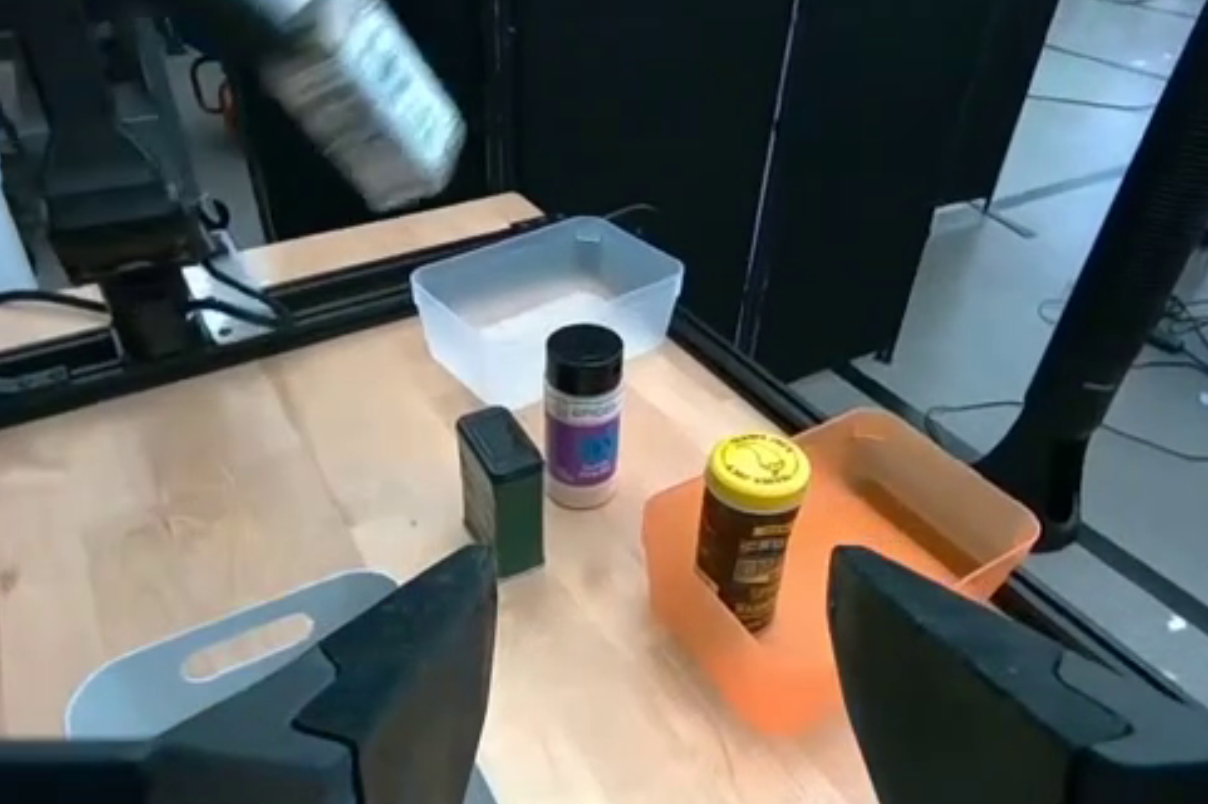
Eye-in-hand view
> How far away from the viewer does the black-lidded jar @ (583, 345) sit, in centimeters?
46.5
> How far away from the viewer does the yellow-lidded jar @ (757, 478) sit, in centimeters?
38.3
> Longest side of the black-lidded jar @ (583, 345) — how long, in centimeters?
11.4
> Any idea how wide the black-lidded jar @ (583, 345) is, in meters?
0.043
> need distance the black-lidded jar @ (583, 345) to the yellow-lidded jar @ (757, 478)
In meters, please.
0.136
